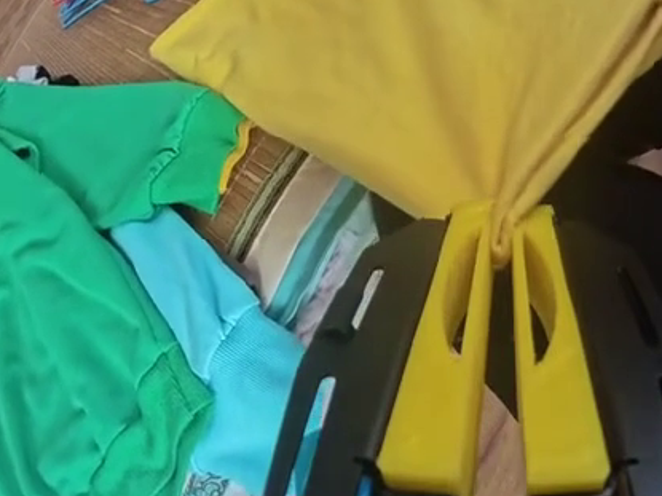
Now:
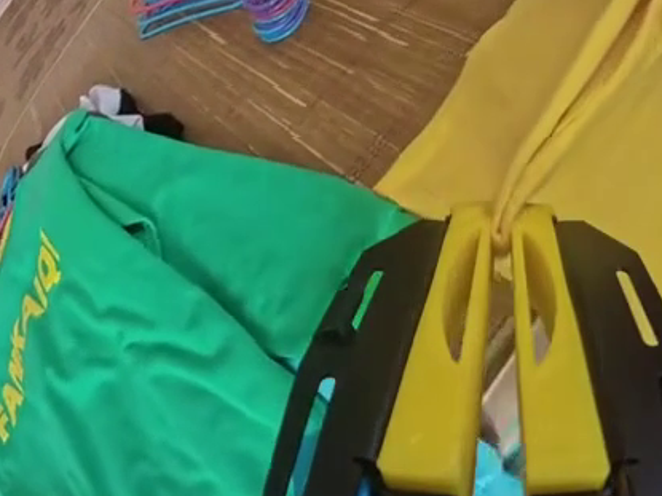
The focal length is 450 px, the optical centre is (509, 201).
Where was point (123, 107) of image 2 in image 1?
[37, 76]
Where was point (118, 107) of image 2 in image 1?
[33, 76]
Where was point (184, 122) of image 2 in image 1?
[80, 77]
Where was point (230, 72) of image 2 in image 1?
[121, 33]
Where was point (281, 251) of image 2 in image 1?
[123, 147]
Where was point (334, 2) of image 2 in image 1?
out of view
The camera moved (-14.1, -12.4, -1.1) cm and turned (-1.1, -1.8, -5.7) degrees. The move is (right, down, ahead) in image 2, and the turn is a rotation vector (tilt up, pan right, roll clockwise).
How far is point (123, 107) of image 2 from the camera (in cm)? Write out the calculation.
In image 1: (37, 76)
Lens distortion: too large to triangulate
Depth: about 41.9 cm
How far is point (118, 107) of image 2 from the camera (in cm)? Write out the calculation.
In image 1: (33, 76)
Lens distortion: too large to triangulate
Depth: about 41.3 cm
